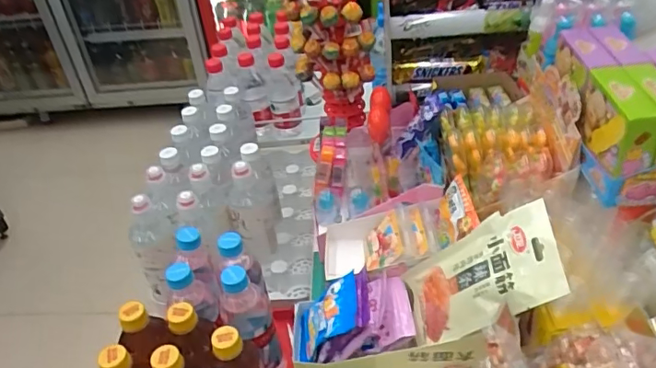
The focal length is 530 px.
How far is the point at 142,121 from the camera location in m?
2.426

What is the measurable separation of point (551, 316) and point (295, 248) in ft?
1.664

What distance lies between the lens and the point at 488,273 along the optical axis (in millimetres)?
506

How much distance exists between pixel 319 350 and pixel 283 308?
242 mm

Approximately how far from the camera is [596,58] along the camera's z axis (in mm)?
558

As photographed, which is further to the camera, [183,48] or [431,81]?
[183,48]

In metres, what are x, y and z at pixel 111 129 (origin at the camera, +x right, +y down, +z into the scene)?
(-1.025, -0.259, 2.503)

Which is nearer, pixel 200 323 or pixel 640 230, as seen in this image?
pixel 640 230

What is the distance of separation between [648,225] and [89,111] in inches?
99.86

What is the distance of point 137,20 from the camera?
2333 millimetres

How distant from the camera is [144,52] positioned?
241.0cm

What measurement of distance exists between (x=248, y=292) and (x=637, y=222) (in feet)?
1.420

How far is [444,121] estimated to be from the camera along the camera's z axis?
0.680m

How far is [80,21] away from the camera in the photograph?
2480mm

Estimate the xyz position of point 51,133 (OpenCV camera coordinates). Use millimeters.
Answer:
(-1359, -246, 2600)

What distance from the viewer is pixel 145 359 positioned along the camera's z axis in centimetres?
61.1

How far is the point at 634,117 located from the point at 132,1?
2276mm

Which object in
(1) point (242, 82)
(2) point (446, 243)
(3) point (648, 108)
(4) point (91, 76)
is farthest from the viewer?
(4) point (91, 76)

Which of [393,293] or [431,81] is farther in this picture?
[431,81]

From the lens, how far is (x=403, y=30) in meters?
0.770

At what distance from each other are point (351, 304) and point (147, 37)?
210.8 cm

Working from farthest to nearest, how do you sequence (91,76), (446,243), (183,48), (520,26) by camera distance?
(91,76) > (183,48) > (520,26) > (446,243)

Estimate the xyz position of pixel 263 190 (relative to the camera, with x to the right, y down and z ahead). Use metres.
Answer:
(-0.104, 0.011, 0.845)
